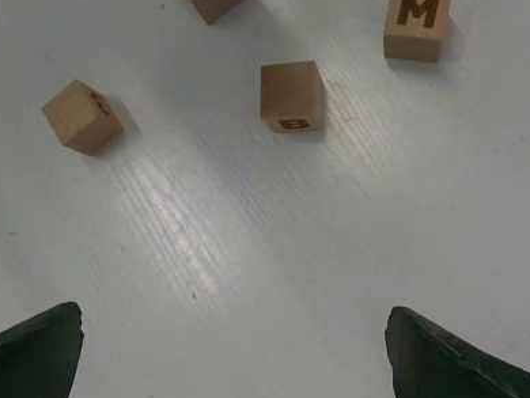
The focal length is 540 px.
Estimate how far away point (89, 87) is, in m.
0.327
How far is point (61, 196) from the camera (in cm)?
34.9
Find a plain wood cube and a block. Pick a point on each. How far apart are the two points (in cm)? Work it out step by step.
Plain wood cube: at (292, 90), depth ≈ 28.3 cm
Block: at (417, 22), depth ≈ 26.8 cm
Gap across the image ≈ 6.9 cm
Depth gap = 28.3 - 26.8 = 1.5 cm
Distance = √(gap across the image² + depth gap²) = √(6.9² + 1.5²) = 7.1 cm
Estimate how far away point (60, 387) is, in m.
0.135
